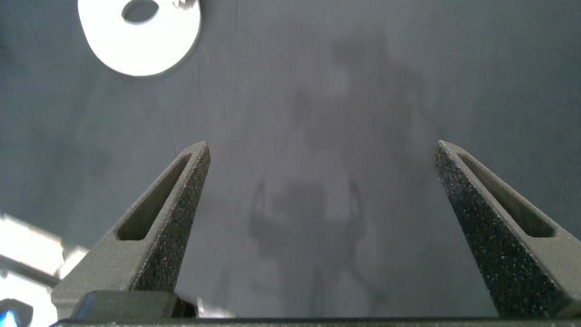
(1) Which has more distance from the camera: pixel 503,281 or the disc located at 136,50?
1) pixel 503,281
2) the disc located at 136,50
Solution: 2)
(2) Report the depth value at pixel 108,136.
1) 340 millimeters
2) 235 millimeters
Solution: 1)
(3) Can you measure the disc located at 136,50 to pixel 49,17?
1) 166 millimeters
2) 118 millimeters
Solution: 2)
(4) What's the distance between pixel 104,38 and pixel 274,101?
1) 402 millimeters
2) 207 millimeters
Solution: 2)
